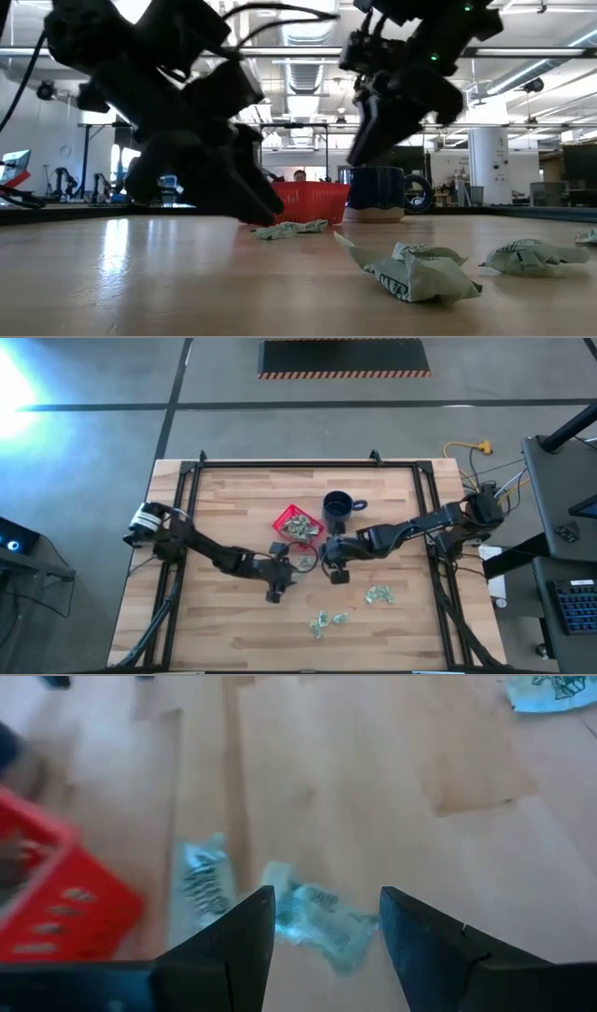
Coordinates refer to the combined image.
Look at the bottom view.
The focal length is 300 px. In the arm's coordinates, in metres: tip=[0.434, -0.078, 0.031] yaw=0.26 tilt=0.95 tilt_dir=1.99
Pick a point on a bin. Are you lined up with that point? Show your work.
Bin: at (55, 909)
Going straight down, the gripper lands at: (332, 910)
Offset right in the image ~ -0.091 m
Offset up in the image ~ -0.006 m
Image right, in the arm's axes = (cos(yaw), sin(yaw)) = (cos(0.26), sin(0.26)) = (0.966, 0.257)
Image up, in the arm's axes = (-sin(yaw), cos(yaw)) = (-0.257, 0.966)
Move = offset right * image right + offset up * image up = -0.091 * (0.966, 0.257) + (-0.006) * (-0.257, 0.966) = (-0.086, -0.029) m
Target = tip + move = (0.434, -0.078) + (-0.086, -0.029) = (0.348, -0.107) m
Length of the move = sqrt((-0.086)**2 + (-0.029)**2) = 0.091 m
Lined up (within 0.02 m)? 0.091 >= 0.02, so no
